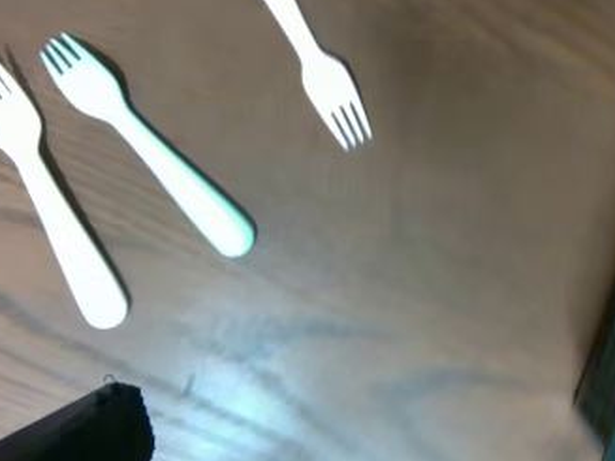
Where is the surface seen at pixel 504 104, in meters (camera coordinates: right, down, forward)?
(0.118, -0.076, 0.350)

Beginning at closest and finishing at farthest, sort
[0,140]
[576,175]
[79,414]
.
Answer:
[79,414] → [576,175] → [0,140]

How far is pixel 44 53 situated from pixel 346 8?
171 mm

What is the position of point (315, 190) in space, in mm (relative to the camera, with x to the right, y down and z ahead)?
(6, -23, 360)

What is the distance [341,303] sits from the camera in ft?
1.182

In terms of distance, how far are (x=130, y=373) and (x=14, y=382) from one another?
2.45 inches

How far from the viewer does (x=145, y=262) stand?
0.368m

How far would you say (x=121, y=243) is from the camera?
36.9 cm

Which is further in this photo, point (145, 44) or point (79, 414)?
point (145, 44)

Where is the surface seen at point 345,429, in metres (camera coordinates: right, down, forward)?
(0.023, 0.115, 0.362)

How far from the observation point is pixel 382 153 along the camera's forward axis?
356 mm

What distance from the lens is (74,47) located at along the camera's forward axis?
0.366m

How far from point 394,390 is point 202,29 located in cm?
23.6

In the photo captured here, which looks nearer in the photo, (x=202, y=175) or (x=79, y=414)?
(x=79, y=414)

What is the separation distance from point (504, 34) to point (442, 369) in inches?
8.03

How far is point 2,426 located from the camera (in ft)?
1.237

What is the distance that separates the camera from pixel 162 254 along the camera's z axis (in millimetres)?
367

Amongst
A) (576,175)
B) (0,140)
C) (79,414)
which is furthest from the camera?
(0,140)

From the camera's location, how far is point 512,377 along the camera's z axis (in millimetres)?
353

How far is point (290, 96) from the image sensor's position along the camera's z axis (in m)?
0.359

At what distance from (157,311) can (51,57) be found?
153 mm

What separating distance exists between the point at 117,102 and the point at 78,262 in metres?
0.091

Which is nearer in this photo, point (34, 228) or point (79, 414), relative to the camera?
point (79, 414)
